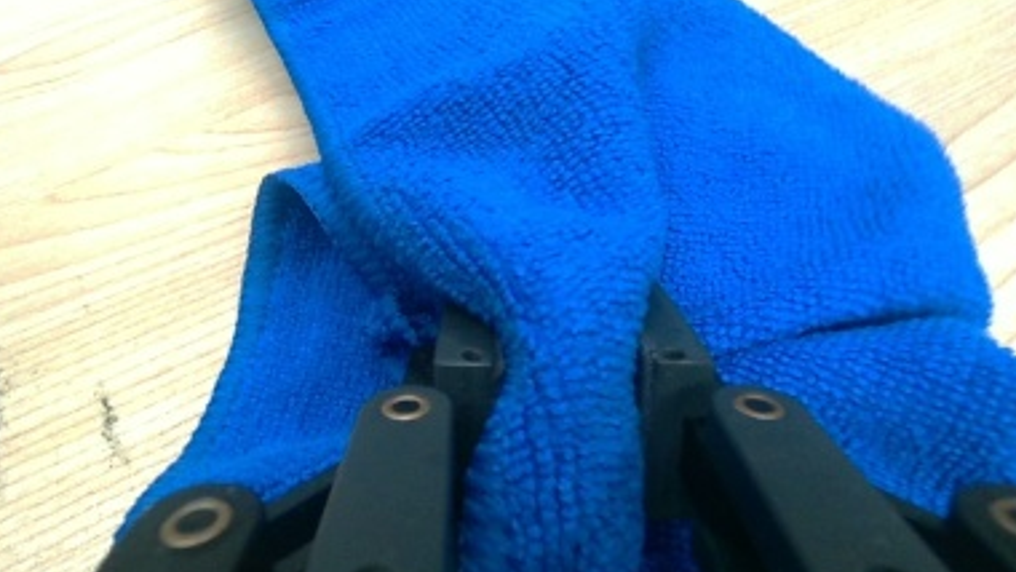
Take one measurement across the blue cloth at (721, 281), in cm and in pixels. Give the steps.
Actual size ≈ 13.4 cm
Edges: (244, 281), (985, 281)
Size in pixels = 985 - 244 = 741 px
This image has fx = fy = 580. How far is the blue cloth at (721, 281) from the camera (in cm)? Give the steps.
Distance = focal length · actual size / size in pixels = 580 · 13.4 / 741 = 10.5 cm
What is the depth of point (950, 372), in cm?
8.8
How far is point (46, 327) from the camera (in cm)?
12.5
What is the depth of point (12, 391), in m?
0.118
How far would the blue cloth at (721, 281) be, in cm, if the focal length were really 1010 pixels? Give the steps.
Distance = focal length · actual size / size in pixels = 1010 · 13.4 / 741 = 18.3 cm
